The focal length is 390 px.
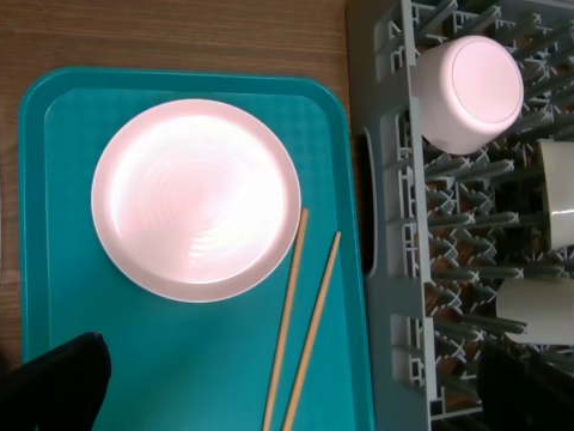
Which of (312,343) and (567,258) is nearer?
(312,343)

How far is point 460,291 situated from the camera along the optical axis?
437 millimetres

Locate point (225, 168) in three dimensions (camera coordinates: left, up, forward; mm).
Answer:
(60, 46, 382)

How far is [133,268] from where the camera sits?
13.46 inches

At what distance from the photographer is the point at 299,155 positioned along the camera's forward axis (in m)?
0.41

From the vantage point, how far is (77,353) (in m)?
0.08

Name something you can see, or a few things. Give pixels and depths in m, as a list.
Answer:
- pale-pink plate (196,199): 0.371 m
- white cup (559,308): 0.356 m

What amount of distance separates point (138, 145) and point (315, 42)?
22.2cm

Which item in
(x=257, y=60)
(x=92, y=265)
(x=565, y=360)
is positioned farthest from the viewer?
(x=565, y=360)

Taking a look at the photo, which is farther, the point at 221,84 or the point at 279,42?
the point at 279,42

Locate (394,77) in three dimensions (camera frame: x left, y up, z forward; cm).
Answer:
(-9.9, 12.8, 35.7)

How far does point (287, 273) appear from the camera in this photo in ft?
1.28

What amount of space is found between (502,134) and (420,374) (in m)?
0.32

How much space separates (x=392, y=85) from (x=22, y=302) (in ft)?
1.21

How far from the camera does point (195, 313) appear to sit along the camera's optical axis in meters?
0.36

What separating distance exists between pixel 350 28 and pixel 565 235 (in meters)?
0.31

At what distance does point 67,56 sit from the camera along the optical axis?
35.8 cm

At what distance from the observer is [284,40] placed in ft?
1.37
